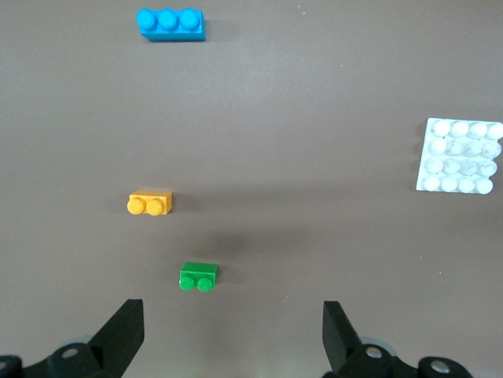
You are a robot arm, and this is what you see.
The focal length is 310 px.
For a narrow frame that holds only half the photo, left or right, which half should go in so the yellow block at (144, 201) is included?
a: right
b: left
b
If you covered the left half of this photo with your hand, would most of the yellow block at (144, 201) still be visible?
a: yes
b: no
b
